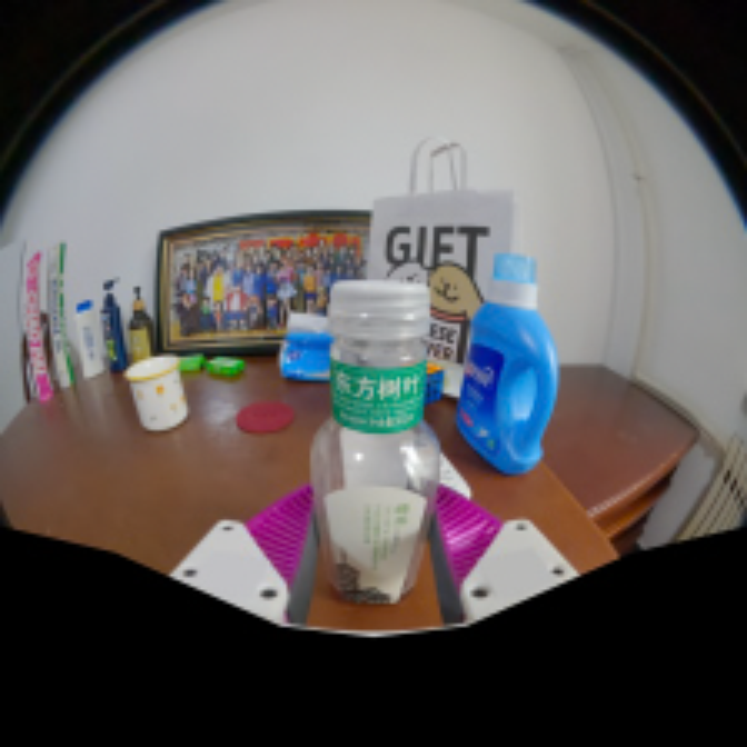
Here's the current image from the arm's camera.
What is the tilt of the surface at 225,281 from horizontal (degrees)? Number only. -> 77
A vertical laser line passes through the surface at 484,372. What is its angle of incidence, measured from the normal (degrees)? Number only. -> 88
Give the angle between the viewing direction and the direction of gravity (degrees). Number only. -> 68
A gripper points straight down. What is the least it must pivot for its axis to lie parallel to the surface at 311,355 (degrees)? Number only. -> 20
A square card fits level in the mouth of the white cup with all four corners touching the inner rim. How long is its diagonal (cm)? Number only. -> 8.5
